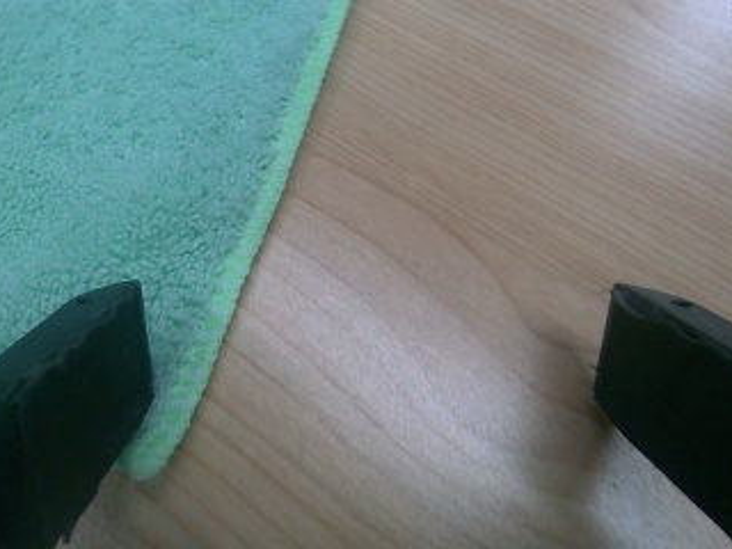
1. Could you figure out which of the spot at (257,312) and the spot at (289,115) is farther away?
The spot at (289,115).
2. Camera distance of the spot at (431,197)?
~4.7 inches.
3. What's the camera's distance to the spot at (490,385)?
~4.1 inches.
